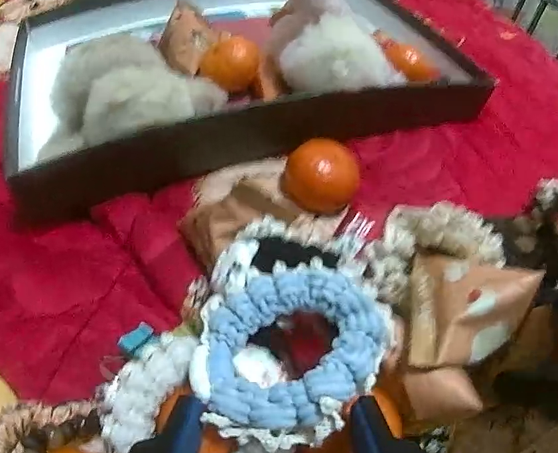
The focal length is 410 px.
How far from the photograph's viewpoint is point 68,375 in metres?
0.14

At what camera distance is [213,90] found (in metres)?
0.22

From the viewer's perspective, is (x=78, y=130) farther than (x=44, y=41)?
No

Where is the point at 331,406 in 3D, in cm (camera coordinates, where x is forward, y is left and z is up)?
(10.7, -1.5, -5.1)

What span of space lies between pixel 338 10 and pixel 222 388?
209 mm

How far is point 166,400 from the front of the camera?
0.408 feet

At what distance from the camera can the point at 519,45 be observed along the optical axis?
1.208 ft

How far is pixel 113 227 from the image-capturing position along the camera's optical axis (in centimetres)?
17.9

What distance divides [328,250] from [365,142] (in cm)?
10.7

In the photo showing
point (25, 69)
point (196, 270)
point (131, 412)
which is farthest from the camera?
point (25, 69)

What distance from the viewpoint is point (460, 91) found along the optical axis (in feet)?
0.77

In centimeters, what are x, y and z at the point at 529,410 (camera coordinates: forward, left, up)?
(14.3, -11.3, -7.6)

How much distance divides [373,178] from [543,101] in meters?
0.22

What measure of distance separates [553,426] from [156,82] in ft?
0.79

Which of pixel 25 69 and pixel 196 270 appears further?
pixel 25 69

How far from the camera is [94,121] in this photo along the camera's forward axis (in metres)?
0.17

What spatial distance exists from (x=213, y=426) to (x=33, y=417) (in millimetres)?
79

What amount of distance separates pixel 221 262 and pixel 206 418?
0.189 ft

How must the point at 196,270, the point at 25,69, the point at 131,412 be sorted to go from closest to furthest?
1. the point at 131,412
2. the point at 196,270
3. the point at 25,69

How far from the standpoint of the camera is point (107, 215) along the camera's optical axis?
181 millimetres

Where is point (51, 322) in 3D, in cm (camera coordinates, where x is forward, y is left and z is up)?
(14.9, 9.6, -3.7)

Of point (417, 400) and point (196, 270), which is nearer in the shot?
point (417, 400)

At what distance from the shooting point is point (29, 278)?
0.16 metres
